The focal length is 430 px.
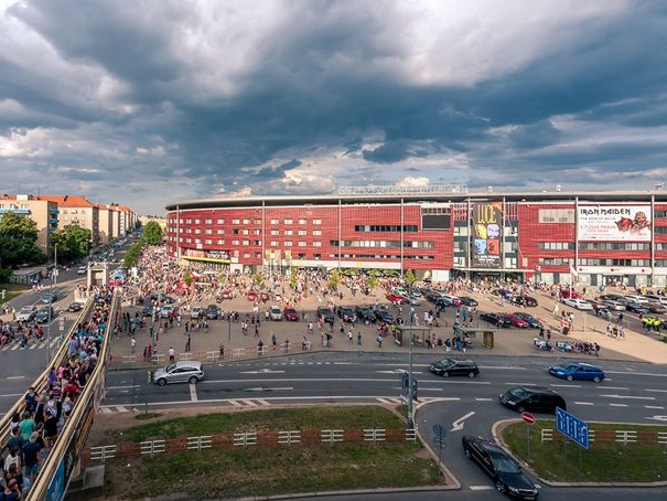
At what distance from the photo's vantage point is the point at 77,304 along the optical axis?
57.6 m

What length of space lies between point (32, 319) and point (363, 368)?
4039 cm

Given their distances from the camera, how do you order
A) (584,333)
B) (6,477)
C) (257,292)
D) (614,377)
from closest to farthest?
(6,477), (614,377), (584,333), (257,292)

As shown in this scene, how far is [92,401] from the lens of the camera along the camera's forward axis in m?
17.6

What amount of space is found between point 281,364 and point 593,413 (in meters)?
22.3

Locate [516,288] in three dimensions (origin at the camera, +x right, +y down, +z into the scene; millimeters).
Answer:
(32968, 6912, 77700)

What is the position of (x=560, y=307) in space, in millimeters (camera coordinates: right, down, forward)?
(33874, 8520, 64431)

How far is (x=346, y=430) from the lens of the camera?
68.8 feet

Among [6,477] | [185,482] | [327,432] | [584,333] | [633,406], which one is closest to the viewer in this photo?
[6,477]

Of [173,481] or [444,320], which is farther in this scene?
[444,320]

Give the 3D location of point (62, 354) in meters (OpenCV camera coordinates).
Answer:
(-14.34, 5.52, 22.35)

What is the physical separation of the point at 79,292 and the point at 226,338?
2928cm

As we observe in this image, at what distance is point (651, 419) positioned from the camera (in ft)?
85.1

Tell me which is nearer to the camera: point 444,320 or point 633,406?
point 633,406

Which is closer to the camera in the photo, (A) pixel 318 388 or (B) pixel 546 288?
(A) pixel 318 388

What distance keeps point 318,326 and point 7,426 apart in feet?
121

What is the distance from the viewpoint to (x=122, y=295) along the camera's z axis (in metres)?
63.7

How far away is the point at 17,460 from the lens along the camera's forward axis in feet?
38.4

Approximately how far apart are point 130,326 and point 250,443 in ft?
97.0

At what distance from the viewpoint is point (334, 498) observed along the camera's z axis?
16497mm

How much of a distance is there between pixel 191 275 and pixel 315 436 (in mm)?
62542

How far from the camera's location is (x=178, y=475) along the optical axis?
684 inches

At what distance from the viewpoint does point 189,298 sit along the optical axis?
63880mm
